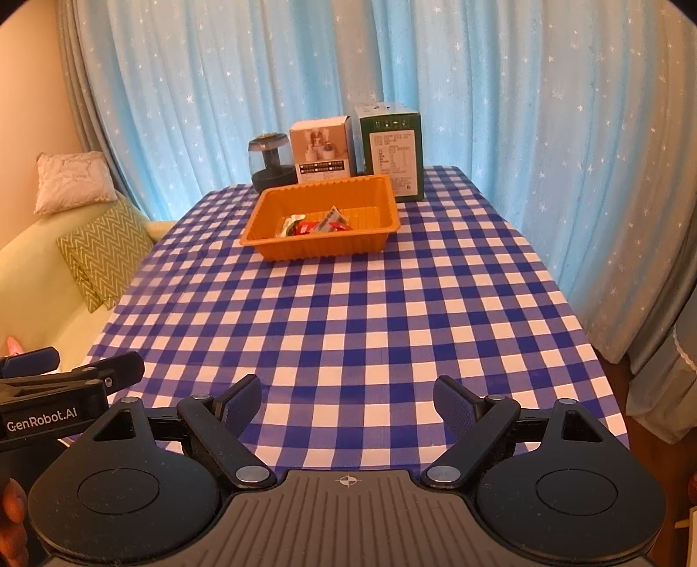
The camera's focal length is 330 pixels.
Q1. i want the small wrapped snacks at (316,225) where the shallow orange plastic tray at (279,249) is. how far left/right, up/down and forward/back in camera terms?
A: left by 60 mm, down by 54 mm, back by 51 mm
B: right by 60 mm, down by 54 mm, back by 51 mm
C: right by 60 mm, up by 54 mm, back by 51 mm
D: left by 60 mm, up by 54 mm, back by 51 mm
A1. A

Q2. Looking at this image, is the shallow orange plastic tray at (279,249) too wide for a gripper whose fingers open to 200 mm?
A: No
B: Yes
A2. B

